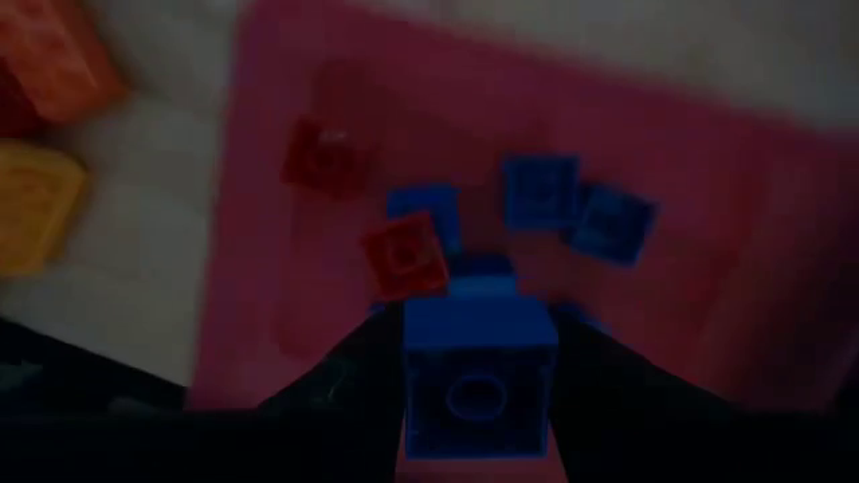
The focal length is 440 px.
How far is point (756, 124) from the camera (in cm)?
20.8
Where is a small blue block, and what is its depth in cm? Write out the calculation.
Position in the image: (610, 234)
Opposite edges: (581, 213), (644, 239)
Span in pixels = √((644 − 581)² + (239 − 213)²) = 68 px
Physical span ≈ 3.2 cm
Distance = focal length × physical span ÷ span in pixels = 440 × 3.2 ÷ 68 = 20.7 cm
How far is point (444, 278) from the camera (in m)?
0.193
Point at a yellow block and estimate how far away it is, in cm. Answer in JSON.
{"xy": [43, 176], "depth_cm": 20.0}
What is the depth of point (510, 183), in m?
0.198
